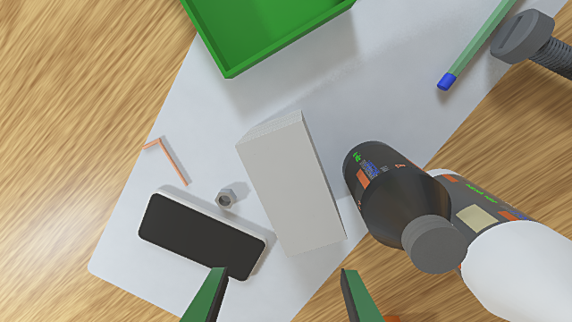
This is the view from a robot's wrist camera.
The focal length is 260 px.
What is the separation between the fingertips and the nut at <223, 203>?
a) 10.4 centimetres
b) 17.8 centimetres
b) 17.8 centimetres
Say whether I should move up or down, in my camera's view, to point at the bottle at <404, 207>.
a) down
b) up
b) up
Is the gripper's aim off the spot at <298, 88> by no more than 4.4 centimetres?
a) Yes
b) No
b) No
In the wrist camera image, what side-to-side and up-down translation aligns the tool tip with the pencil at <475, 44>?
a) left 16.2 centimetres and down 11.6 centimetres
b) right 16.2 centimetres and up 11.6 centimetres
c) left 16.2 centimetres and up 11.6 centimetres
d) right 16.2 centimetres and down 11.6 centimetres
b) right 16.2 centimetres and up 11.6 centimetres
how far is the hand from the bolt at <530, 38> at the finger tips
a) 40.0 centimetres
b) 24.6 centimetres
b) 24.6 centimetres
